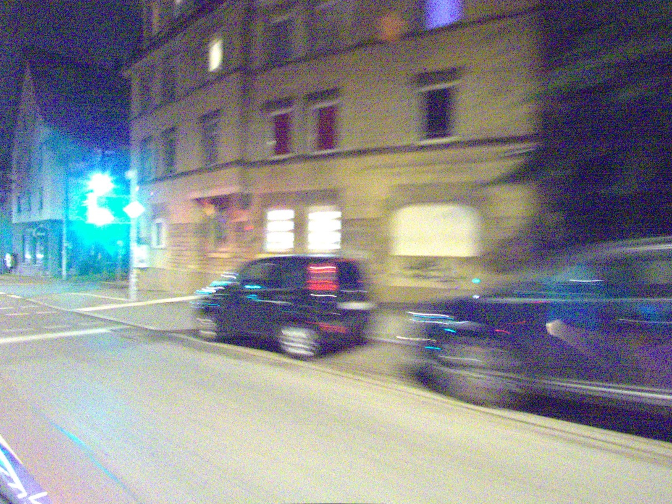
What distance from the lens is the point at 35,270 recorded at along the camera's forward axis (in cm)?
3031

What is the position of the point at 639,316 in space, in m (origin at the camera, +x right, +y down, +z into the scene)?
(2.37, 0.48, 3.27)

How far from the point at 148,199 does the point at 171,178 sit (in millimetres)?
2353

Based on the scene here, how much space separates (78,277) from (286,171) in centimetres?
2023

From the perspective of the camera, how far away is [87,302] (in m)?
15.1

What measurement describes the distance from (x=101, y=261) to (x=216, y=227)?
51.0 ft

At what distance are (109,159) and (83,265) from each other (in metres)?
8.10

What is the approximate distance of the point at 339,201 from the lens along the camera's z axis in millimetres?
12875

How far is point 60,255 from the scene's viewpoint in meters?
29.7

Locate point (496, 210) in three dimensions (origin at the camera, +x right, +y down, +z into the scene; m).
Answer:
(4.16, -1.05, 10.85)

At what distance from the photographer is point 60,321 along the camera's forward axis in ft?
34.4

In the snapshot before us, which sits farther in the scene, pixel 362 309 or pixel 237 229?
pixel 237 229

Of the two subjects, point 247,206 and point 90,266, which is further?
point 90,266

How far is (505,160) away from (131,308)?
11.3 m

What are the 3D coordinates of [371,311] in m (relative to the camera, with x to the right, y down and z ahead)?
(0.56, 0.91, 6.70)

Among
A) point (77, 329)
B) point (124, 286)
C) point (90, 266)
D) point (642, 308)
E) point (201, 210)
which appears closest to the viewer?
point (642, 308)

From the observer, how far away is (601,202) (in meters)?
12.0

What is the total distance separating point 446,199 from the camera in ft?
37.3

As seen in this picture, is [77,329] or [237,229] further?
[237,229]

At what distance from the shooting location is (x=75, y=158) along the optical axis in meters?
25.6

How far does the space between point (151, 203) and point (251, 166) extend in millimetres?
7040

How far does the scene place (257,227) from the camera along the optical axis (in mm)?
14444

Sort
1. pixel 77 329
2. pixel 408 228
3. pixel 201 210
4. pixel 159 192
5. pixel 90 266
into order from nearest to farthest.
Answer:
pixel 77 329 → pixel 408 228 → pixel 201 210 → pixel 159 192 → pixel 90 266
